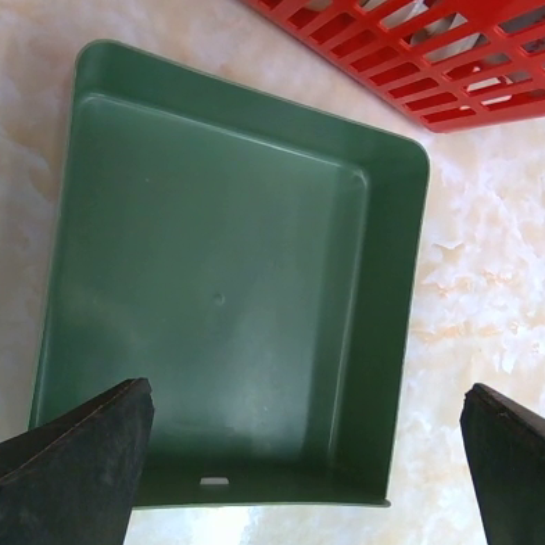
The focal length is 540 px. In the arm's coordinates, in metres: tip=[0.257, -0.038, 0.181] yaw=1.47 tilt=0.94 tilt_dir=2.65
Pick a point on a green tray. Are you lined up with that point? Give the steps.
Green tray: pixel (239, 236)
Spot straight below the gripper: (167, 357)
Offset right in the picture ≈ 0.041 m
Offset up in the picture ≈ 0.069 m
Picture right, in the arm's axes = (cos(yaw), sin(yaw)) = (cos(1.47), sin(1.47)) = (0.101, 0.995)
Picture up, in the arm's axes = (-sin(yaw), cos(yaw)) = (-0.995, 0.101)
Move = offset right × picture right + offset up × picture up = 0.041 × (0.101, 0.995) + 0.069 × (-0.995, 0.101) = (-0.065, 0.048) m
Goal = tip + move = (0.257, -0.038) + (-0.065, 0.048) = (0.192, 0.010) m
Length of the move = √((-0.065)² + 0.048²) = 0.081 m
Lined up (within 0.02 m)? 0.081 ≥ 0.02, so no
